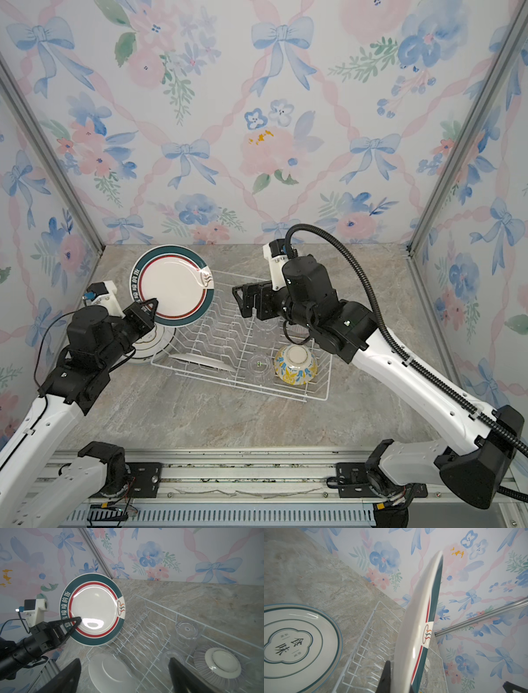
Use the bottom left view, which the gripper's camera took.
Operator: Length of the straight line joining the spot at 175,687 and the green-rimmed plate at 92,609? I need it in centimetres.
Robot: 26.3 centimetres
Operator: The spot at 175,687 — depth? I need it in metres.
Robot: 0.084 metres
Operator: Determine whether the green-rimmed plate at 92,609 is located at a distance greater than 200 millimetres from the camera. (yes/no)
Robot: yes
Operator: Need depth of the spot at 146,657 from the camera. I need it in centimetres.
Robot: 38.8 centimetres
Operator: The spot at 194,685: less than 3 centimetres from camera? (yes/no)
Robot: no
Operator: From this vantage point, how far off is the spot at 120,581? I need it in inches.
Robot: 29.8 inches
